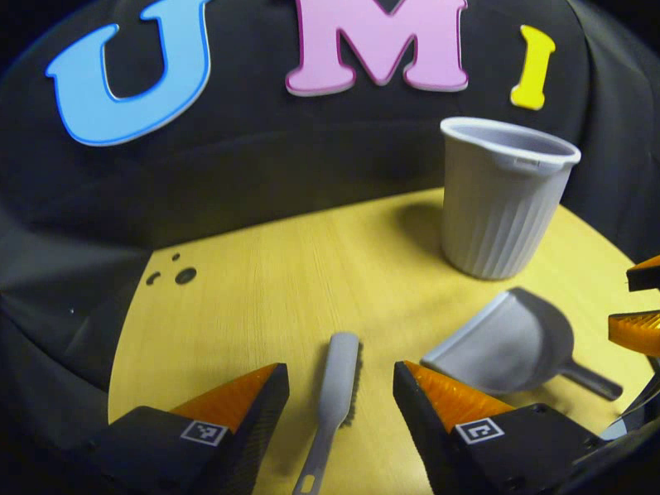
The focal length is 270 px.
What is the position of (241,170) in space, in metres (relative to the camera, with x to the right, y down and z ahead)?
(-0.153, -0.151, 0.419)

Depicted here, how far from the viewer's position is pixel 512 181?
24.3cm

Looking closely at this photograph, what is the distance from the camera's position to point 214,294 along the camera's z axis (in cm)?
44.3

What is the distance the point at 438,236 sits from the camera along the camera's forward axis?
492mm

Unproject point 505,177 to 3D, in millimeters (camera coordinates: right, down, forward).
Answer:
(200, -92, 245)

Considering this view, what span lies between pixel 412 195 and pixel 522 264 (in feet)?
1.07

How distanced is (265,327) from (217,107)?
386mm

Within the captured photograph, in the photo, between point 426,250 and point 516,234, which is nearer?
point 516,234

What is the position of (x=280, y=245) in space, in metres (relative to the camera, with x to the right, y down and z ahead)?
(-0.099, -0.005, 0.522)

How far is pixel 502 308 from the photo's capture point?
323 millimetres

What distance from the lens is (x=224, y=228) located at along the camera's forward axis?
511 mm

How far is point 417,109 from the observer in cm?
41.8

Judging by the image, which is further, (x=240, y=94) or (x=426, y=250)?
(x=426, y=250)

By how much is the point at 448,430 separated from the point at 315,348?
28.1 cm

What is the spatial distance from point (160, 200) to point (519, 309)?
0.63 meters

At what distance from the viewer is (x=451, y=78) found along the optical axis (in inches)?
14.58

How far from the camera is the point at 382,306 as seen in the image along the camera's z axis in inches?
15.00

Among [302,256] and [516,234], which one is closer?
[516,234]

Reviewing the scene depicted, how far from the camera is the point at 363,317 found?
1.211 feet

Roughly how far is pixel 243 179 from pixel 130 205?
229 millimetres

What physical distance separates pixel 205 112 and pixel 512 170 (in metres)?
0.42
